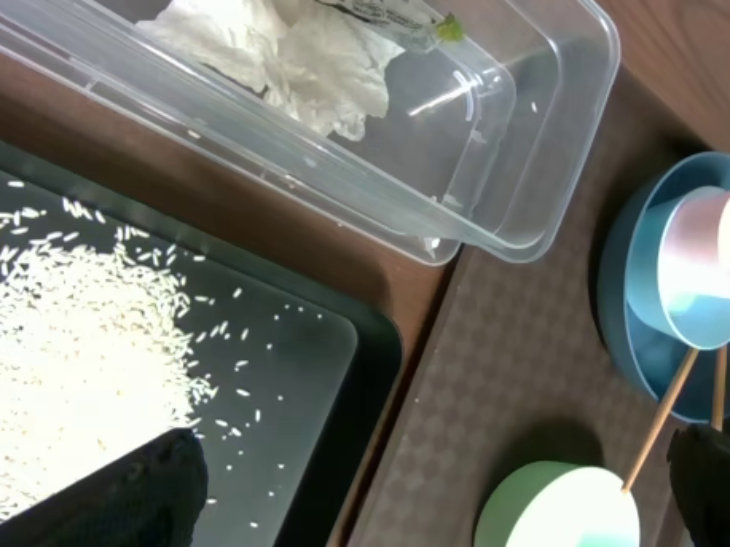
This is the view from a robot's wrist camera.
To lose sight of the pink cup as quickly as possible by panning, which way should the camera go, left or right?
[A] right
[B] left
[B] left
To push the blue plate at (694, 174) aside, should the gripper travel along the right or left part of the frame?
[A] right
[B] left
[A] right
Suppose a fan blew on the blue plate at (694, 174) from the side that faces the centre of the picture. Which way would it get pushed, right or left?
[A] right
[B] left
[A] right
